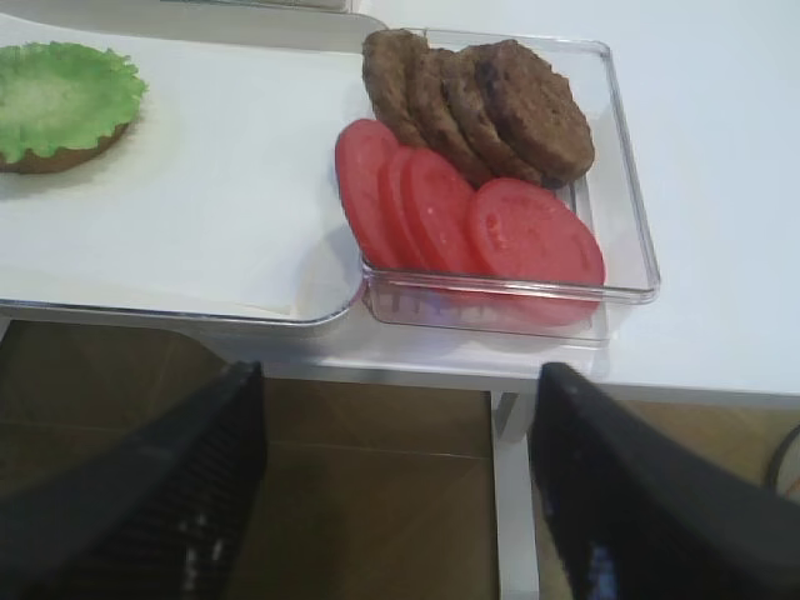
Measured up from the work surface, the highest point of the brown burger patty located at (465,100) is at 6.5 cm.
